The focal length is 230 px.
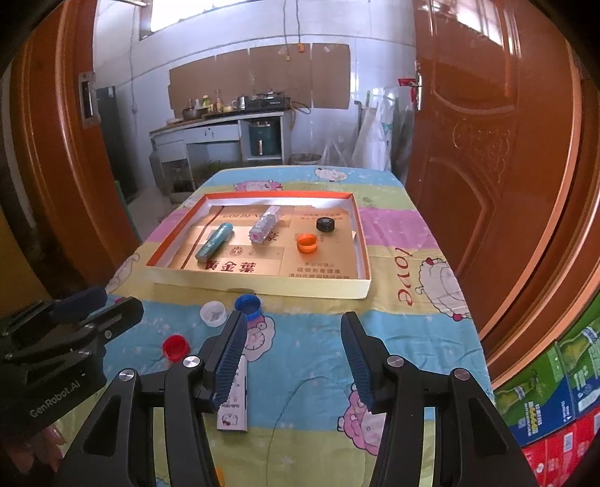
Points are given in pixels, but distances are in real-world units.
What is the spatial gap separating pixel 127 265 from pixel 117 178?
2.620 meters

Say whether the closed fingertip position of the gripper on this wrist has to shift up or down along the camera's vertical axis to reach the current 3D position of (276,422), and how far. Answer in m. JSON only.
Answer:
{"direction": "down", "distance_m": 0.106}

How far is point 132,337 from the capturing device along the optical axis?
22.1 cm

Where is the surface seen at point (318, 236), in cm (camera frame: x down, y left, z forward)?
(-3.1, -3.5, 35.7)

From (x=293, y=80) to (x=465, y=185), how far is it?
1810 millimetres

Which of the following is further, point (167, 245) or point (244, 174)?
point (244, 174)

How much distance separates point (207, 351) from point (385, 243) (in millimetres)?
323

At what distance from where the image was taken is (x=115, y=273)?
1.000ft

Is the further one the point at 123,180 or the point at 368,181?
the point at 123,180

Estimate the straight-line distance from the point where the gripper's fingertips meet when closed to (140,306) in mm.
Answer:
107

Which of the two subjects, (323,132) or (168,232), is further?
(323,132)

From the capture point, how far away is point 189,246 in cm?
35.4

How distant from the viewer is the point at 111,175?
28.2 cm

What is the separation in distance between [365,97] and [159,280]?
7.062 feet

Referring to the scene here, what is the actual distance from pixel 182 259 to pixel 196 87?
230.2cm

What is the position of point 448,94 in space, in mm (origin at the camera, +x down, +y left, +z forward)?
(-559, -527, 518)

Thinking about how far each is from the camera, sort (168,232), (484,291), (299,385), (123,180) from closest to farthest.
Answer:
(299,385)
(168,232)
(484,291)
(123,180)

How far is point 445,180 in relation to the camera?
66.5 centimetres

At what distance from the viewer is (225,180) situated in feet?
1.970

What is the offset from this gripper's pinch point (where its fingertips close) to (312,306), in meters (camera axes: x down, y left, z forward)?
(0.021, -0.018, 0.131)

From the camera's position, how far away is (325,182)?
0.540 m

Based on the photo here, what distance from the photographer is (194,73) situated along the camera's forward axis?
158.7 cm

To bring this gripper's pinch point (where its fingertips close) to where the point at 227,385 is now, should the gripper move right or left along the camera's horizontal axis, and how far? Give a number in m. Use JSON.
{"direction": "left", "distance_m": 0.028}

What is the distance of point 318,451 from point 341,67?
2297mm

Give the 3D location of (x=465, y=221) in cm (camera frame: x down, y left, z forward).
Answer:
(-10.7, -51.9, 56.5)

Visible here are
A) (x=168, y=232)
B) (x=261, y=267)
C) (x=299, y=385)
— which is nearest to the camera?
(x=299, y=385)

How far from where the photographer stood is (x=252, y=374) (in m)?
0.198
